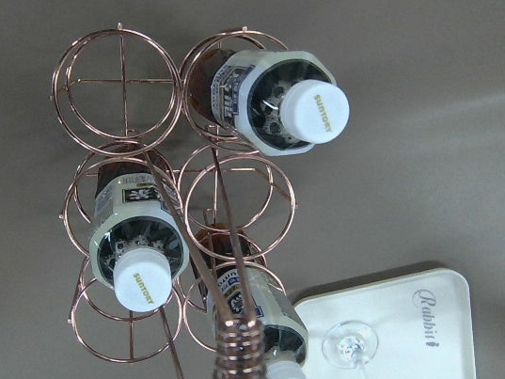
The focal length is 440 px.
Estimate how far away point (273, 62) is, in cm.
26.0
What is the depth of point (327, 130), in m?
0.24
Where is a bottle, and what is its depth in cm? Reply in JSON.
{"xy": [280, 100], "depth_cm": 25.5}
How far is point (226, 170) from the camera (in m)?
0.47
